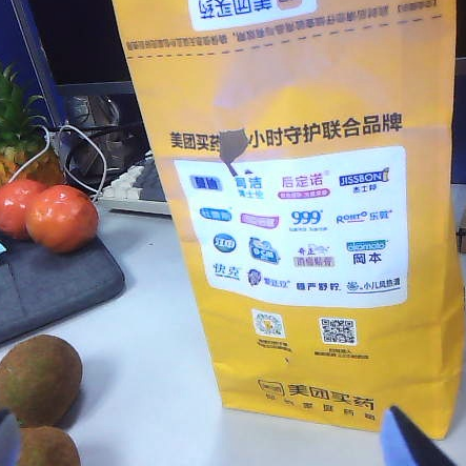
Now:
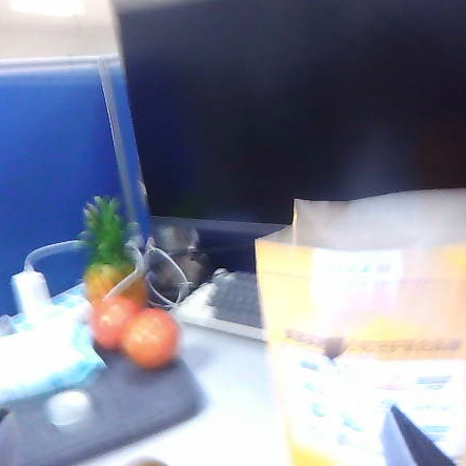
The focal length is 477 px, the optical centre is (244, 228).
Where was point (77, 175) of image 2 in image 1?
out of view
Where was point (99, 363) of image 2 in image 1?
[2, 252]
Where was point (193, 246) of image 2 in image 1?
[114, 124]
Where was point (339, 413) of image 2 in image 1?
[248, 243]
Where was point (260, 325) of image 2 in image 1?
hidden
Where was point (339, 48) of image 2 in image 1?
out of view
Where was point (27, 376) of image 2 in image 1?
out of view
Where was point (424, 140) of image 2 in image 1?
out of view
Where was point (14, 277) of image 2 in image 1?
out of view
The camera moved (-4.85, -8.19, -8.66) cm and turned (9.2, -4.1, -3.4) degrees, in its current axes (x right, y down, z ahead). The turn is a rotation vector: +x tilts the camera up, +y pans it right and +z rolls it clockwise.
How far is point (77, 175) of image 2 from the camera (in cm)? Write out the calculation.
In image 1: out of view, so can't triangulate
Depth ≈ 96.2 cm
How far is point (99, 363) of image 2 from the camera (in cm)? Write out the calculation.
In image 1: (2, 252)
Lens distortion: small
Corrected for the turn = (2, 252) rotated by (-9.2, 4.1, 3.4) degrees = (36, 315)
Shift in x = 36 - 99 = -63 px
Pixels from centre = 36 - 244 = -208 px
Depth = (focal length · move right - pixels from centre · move ahead) / shift = (477 · (-4.85) - (-208) · (-8.66)) / (-63) = (-2313.45 - 1801.28) / (-63) = -4114.73 / (-63) = 65.3 cm
